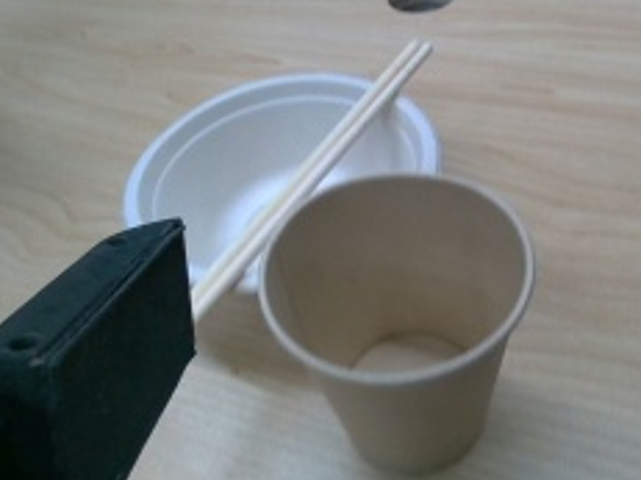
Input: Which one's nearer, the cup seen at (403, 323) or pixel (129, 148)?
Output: cup seen at (403, 323)
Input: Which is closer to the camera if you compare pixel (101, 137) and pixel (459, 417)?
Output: pixel (459, 417)
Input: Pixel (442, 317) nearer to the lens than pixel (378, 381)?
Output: Nope
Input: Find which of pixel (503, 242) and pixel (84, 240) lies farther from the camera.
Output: pixel (84, 240)
